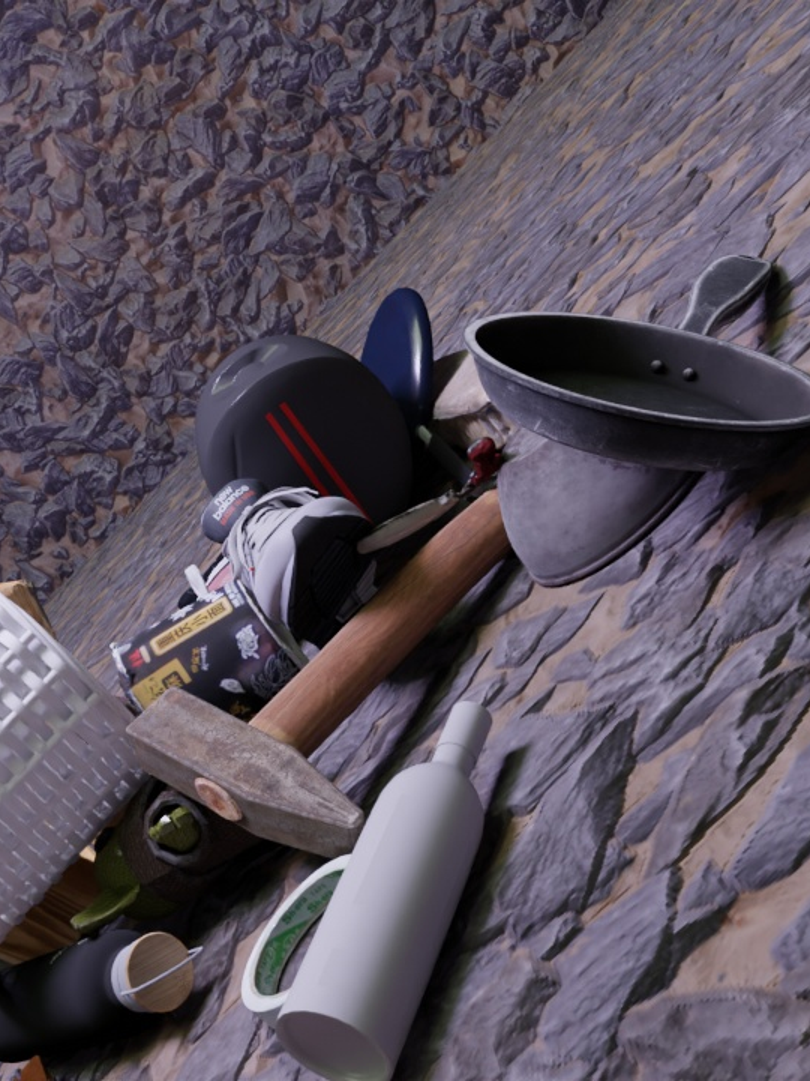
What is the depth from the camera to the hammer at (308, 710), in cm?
83.3
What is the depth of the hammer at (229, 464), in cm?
141.3
